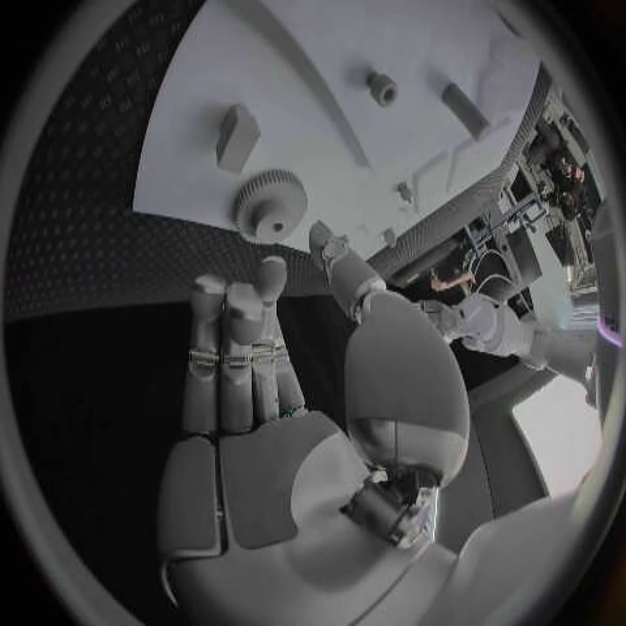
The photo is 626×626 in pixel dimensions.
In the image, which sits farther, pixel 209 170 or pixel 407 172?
pixel 407 172

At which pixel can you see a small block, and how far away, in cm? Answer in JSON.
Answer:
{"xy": [239, 134], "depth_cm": 5.7}

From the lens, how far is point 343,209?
18.3 cm

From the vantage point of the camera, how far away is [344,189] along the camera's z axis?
154mm

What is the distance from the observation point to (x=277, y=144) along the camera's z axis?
9.1cm

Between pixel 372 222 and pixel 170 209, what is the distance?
0.24 metres

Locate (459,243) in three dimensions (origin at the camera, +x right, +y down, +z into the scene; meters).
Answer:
(1.202, -0.440, 1.048)

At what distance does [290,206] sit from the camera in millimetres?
124

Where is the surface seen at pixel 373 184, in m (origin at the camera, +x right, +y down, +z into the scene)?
(0.069, -0.108, 0.159)

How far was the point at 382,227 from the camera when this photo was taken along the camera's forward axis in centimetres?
26.1

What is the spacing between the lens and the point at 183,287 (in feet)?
0.57

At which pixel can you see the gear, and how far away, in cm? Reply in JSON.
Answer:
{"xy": [270, 208], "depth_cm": 11.4}

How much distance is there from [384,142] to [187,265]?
0.645 ft

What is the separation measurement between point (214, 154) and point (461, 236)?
1.60 m

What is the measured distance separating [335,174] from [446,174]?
174 millimetres

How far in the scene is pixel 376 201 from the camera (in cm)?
18.9

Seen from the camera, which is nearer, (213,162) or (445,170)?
(213,162)

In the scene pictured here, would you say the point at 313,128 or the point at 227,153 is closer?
the point at 227,153

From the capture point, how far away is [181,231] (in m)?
0.11
